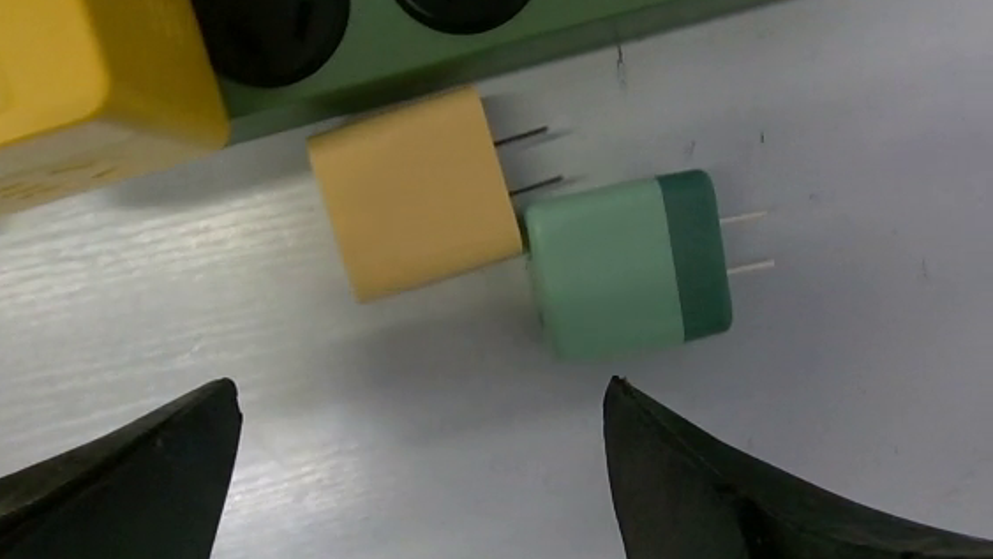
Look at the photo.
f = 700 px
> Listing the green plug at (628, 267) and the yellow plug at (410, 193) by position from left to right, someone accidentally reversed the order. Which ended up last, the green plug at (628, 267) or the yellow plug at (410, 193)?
the yellow plug
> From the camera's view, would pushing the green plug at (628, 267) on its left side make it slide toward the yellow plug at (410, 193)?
no
